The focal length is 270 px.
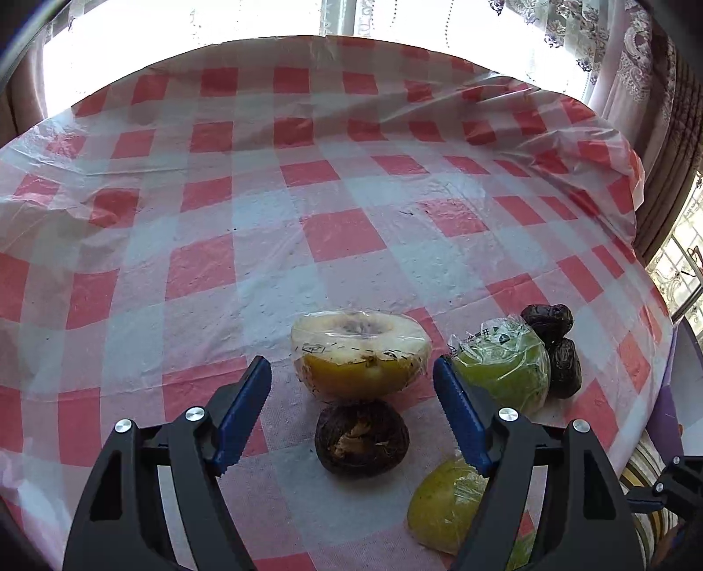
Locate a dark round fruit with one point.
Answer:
(361, 437)

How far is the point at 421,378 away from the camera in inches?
5.59

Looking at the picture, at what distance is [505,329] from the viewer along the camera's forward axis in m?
0.125

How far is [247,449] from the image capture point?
0.110 metres

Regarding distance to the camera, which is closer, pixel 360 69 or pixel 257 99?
pixel 257 99

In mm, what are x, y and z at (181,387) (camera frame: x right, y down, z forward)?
(-97, 54, 124)

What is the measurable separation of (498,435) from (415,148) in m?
0.384

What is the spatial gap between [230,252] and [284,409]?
12.5cm

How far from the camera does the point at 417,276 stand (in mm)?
188

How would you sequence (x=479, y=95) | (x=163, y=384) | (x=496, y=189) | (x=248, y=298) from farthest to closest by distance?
(x=479, y=95)
(x=496, y=189)
(x=248, y=298)
(x=163, y=384)

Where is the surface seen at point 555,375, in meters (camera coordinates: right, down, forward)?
(0.119, 0.049, 0.121)

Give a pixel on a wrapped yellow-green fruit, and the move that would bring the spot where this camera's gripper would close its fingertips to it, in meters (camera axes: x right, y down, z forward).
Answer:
(444,510), offset (0.039, 0.058, -0.049)

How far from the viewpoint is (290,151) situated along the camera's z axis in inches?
12.22

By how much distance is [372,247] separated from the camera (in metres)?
0.204

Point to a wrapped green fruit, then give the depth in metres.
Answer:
[505,369], 0.114 metres

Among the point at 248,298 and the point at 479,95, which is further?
the point at 479,95

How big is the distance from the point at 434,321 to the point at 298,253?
10.6 centimetres

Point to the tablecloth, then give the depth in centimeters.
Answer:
(264, 176), 26.6 centimeters

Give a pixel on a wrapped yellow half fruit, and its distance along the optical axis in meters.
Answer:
(360,354), 0.095 meters

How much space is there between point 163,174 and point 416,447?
356 mm

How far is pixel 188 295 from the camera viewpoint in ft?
0.535

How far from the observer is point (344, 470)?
98 millimetres
